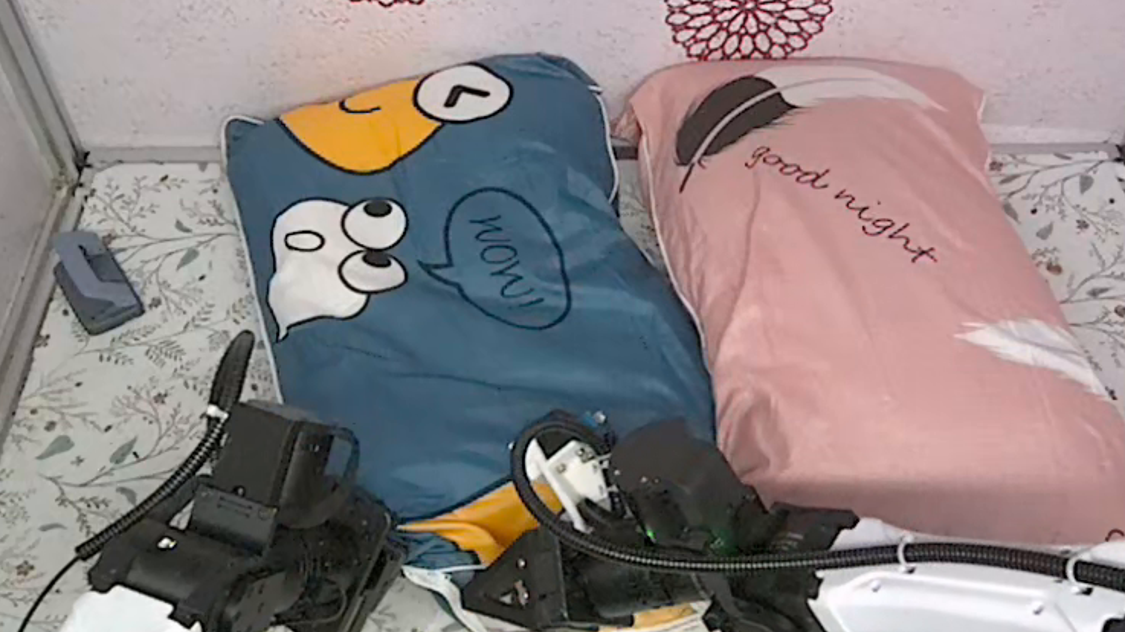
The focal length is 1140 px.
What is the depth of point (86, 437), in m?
1.019
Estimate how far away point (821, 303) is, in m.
0.939
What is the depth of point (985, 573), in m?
0.552
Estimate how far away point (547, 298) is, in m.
1.025
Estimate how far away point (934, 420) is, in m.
0.857
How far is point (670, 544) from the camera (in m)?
0.704
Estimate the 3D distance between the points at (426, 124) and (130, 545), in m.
0.603
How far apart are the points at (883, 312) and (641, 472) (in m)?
0.335
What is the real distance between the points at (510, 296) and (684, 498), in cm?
40.6
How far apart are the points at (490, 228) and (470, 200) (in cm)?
4.0
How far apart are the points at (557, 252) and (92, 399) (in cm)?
45.1
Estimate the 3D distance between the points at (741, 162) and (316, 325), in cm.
41.4
